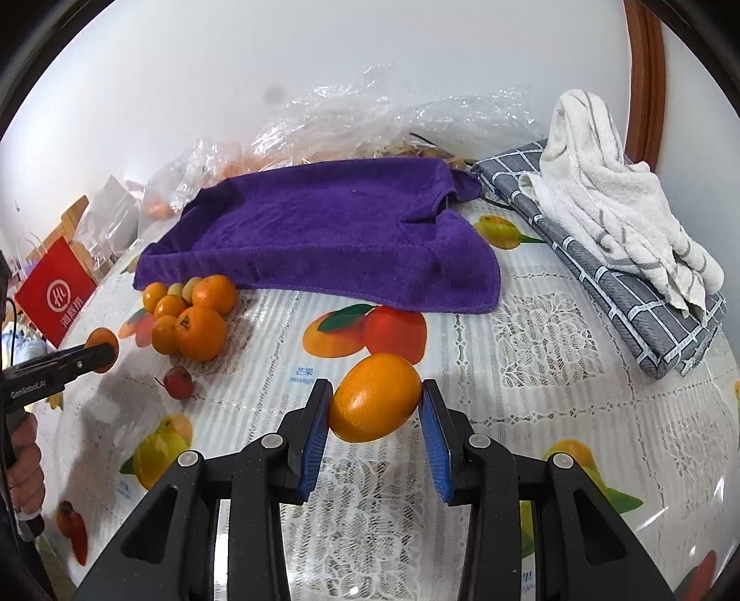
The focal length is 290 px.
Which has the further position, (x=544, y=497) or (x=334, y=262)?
(x=334, y=262)

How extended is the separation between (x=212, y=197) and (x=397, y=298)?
322 millimetres

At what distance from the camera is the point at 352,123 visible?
0.35 m

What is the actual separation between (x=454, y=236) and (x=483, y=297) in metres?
0.05

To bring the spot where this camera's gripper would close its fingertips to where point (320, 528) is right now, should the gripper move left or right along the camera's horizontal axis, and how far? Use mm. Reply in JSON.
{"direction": "left", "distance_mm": 28}

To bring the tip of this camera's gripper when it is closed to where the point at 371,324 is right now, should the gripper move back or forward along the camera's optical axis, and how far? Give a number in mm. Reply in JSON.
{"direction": "forward", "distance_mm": 66}

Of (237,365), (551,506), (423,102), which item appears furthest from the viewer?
(423,102)

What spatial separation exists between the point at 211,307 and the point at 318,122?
1.098 feet

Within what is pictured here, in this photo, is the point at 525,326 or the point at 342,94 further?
the point at 342,94

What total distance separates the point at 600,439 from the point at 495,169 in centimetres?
29.7

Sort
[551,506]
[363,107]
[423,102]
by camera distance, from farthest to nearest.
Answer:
1. [363,107]
2. [423,102]
3. [551,506]

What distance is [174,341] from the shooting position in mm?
179

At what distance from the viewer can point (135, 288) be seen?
0.867ft

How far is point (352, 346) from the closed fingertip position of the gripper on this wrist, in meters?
0.06

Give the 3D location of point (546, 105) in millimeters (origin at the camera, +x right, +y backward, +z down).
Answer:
(244, -267, -298)

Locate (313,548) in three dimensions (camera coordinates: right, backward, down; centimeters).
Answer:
(-3.0, -10.1, 11.3)

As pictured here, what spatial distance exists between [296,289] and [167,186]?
408 mm

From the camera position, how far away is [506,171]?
0.908 ft

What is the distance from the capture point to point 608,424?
0.391 ft

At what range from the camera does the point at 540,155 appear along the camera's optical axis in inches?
11.19

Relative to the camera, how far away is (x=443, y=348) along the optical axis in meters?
0.17

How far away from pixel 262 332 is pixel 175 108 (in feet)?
1.94

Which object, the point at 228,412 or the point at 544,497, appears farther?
the point at 228,412

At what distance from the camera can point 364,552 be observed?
0.10 metres

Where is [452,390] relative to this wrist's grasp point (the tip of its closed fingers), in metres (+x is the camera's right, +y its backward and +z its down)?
(0.043, -0.026, 0.007)

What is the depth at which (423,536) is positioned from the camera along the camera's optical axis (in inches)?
4.02

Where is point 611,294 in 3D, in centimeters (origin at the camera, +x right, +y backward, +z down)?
(17.5, -15.7, -1.5)
